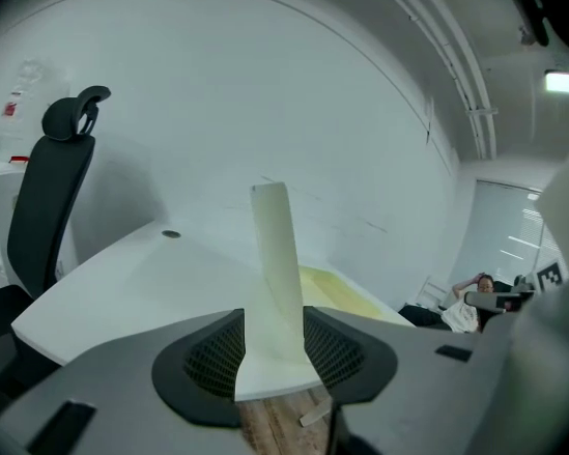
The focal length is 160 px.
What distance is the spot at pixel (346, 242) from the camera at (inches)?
~36.9 inches

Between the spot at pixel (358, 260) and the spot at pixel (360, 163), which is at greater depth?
the spot at pixel (358, 260)

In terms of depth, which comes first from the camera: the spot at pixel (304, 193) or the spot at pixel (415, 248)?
the spot at pixel (304, 193)

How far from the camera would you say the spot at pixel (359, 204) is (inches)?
~35.8 inches

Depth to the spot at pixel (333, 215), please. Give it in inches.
~33.5 inches

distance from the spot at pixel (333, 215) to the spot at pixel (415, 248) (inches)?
~47.8 inches

